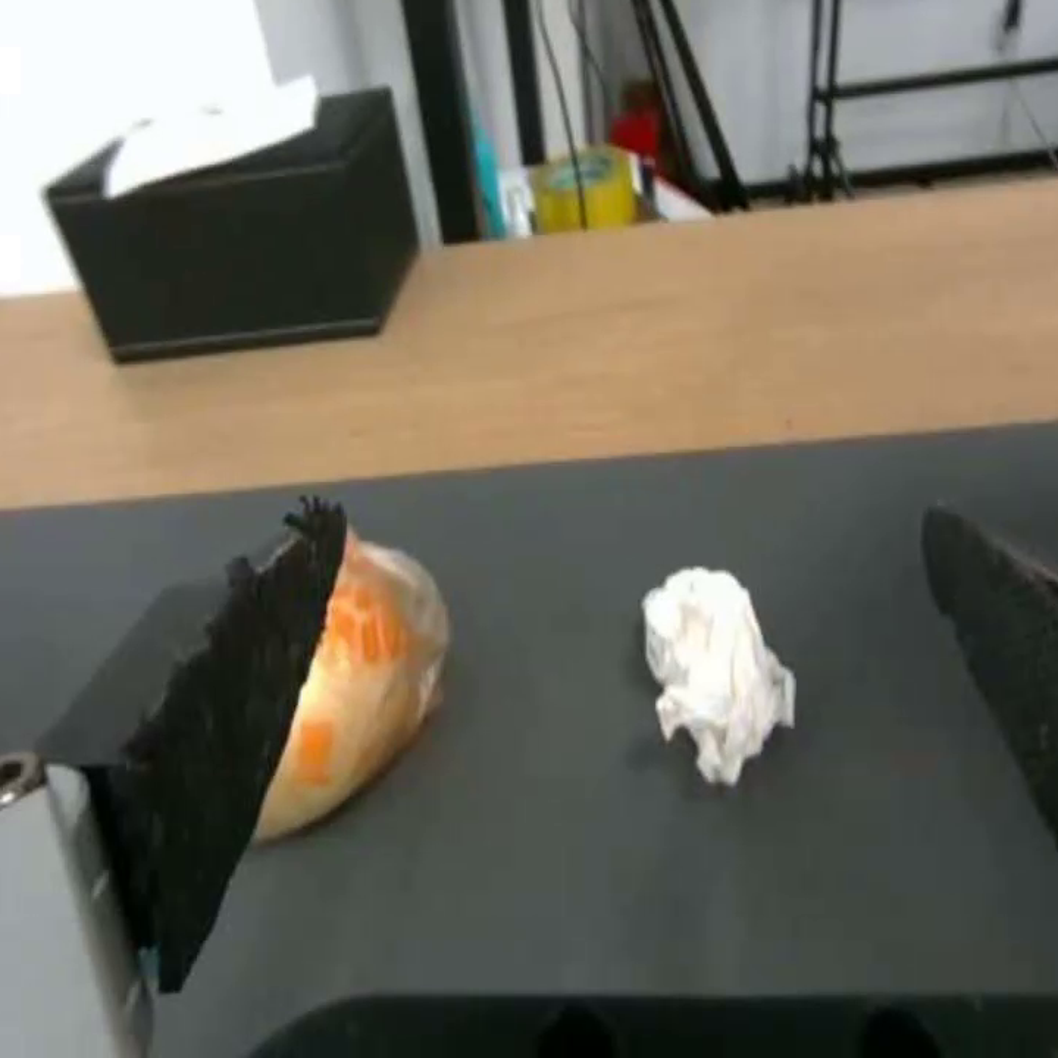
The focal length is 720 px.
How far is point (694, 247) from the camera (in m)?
0.518
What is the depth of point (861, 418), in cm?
36.1
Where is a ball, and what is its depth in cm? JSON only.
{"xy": [356, 685], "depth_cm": 22.8}
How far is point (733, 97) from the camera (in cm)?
262.3
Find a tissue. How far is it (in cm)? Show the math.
Position in the image: (716, 667)
Edge pixels: (656, 705), (765, 645)
Size in pixels = sqrt((765 - 656)^2 + (705 - 645)^2) = 124 px
Physical size: about 3.8 cm
Depth = focal length * physical size / size in pixels = 720 * 3.8 / 124 = 22.1 cm
